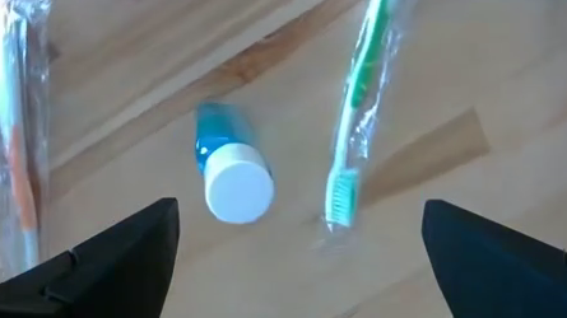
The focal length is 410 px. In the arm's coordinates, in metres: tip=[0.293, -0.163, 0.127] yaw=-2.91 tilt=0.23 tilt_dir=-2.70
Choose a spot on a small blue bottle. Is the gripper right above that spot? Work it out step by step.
Small blue bottle: pixel (231, 174)
Where the gripper would land: (273, 183)
Error right in the image ≈ -0.014 m
Error up in the image ≈ 0.003 m
Image right, in the arm's axes = (cos(yaw), sin(yaw)) = (cos(-2.91), sin(-2.91)) = (-0.973, -0.230)
Image up, in the arm's axes = (-sin(yaw), cos(yaw)) = (0.230, -0.973)
Move = error right × image right + error up × image up = -0.014 × (-0.973, -0.230) + 0.003 × (0.230, -0.973) = (0.014, 0.000) m
New position = tip + move = (0.293, -0.163) + (0.014, 0.000) = (0.307, -0.163) m
Distance to move = √(0.014² + 0.000²) = 0.014 m
Lined up (within 0.02 m)? 0.014 < 0.02, so yes
